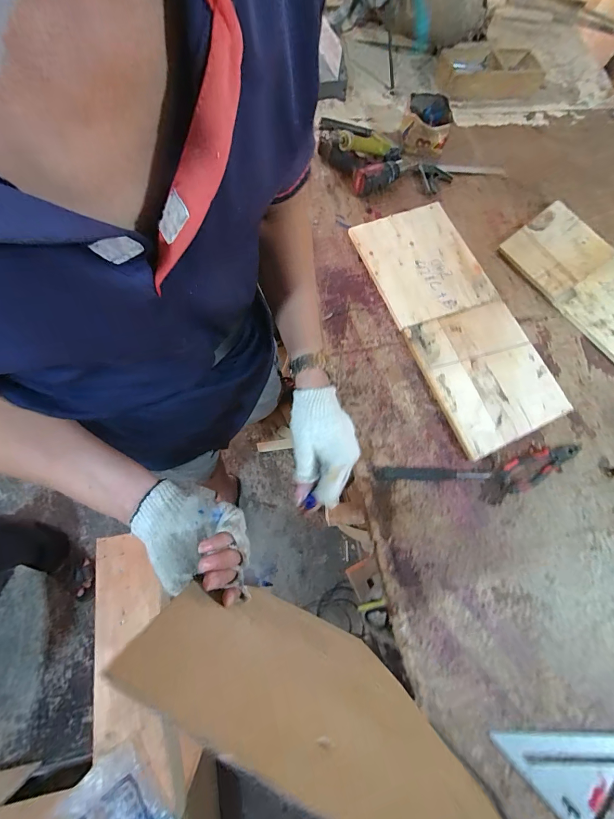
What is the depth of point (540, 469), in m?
0.635
